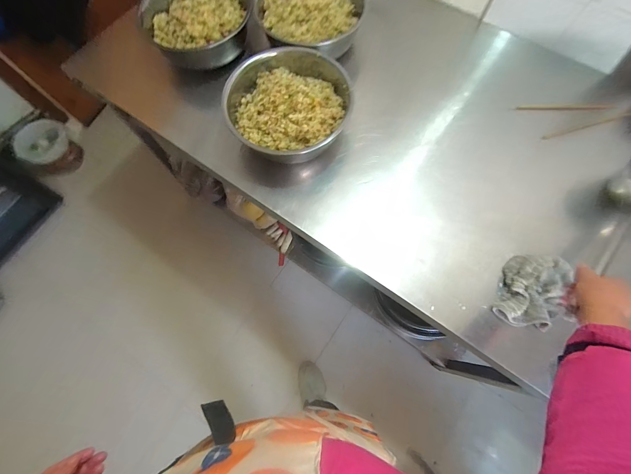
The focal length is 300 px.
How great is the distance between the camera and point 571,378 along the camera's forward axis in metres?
0.337

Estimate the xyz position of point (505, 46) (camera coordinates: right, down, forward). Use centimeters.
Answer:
(52.8, -53.0, 82.4)

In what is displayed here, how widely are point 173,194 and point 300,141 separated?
4.422 feet

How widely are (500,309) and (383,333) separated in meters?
0.758

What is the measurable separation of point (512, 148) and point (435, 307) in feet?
2.376

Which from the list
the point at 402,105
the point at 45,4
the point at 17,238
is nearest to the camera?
the point at 402,105

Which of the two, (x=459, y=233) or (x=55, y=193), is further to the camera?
(x=55, y=193)

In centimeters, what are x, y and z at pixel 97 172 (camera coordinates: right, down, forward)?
(-118.5, -35.1, 161.4)

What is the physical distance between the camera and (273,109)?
630mm

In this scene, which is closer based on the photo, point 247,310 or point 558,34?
point 558,34

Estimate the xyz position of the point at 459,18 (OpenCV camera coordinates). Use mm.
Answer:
(399, -605, 824)

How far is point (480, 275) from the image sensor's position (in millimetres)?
609

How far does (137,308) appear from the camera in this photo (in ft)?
5.088

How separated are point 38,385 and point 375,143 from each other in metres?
1.900

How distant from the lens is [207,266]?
4.924 ft

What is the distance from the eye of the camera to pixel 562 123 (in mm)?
860

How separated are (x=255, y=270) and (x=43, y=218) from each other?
1.174 m

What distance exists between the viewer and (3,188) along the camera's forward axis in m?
1.431

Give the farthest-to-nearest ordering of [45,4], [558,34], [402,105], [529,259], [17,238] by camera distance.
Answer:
[17,238], [45,4], [402,105], [558,34], [529,259]

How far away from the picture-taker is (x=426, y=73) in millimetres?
940

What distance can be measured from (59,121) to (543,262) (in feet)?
7.178

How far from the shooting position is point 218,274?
1480 millimetres
